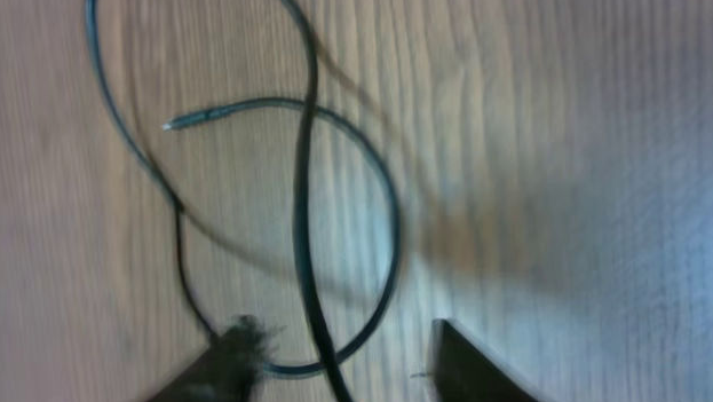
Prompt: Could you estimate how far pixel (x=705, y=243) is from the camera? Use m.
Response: Pixel (x=705, y=243) sits about 0.130 meters away.

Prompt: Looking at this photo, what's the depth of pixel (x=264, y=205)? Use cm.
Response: I'd estimate 19.3 centimeters.

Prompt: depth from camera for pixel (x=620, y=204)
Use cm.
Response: Around 13.8 centimeters.

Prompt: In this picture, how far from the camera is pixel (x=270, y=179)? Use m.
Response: Depth: 0.190 meters.

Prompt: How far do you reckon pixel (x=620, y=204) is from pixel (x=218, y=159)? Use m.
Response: Straight line: 0.187 meters.

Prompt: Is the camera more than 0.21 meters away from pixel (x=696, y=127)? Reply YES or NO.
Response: NO

